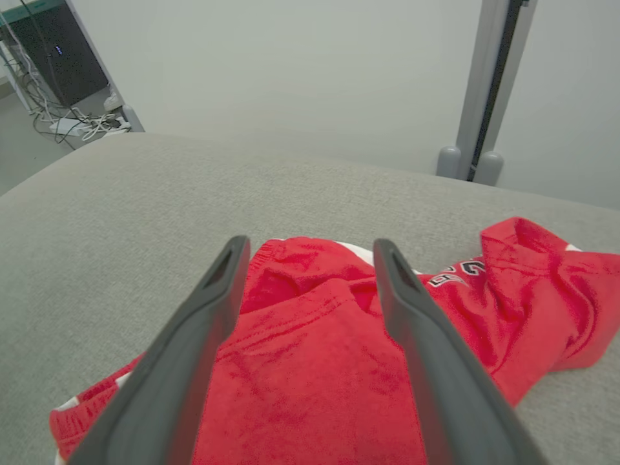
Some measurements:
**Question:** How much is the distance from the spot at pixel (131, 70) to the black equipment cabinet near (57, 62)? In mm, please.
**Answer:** 1080

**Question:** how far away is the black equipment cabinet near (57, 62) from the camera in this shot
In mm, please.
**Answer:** 1525

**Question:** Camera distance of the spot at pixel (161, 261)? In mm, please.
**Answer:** 294

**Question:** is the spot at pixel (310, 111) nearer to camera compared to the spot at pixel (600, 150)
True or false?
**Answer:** False.

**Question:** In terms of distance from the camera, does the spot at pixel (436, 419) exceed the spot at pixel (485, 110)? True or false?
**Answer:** False.

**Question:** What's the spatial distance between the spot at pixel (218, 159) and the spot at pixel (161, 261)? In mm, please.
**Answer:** 192

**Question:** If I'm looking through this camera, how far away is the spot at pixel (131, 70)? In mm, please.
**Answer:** 868

